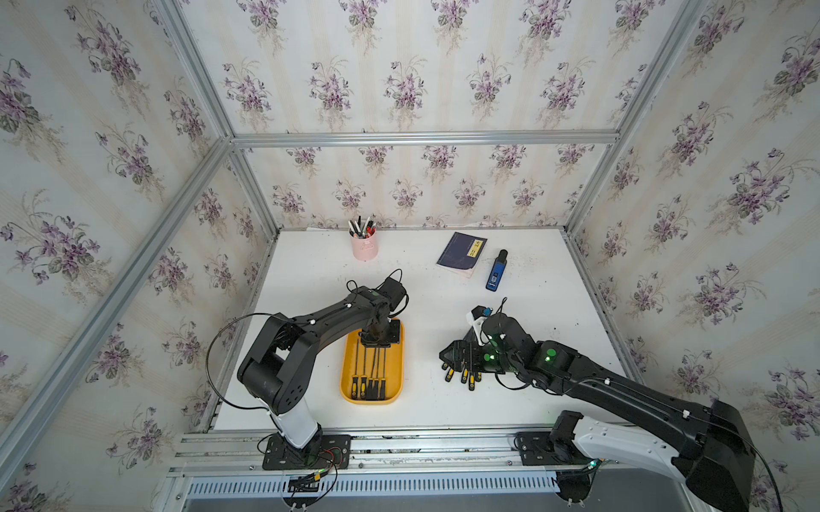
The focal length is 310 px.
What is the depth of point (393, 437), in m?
0.78
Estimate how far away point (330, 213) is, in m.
1.22
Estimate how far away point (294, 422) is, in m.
0.57
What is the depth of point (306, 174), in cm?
107.9
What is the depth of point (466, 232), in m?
1.24
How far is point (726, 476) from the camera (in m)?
0.39
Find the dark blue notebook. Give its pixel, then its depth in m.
(461, 255), 1.131 m
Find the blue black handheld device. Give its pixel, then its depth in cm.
(497, 271), 106.0 cm
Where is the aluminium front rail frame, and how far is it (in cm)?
(434, 473), 72.0 cm
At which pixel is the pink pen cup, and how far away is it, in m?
(368, 248), 1.069 m
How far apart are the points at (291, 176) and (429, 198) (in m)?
0.49
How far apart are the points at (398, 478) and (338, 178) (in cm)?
90.4
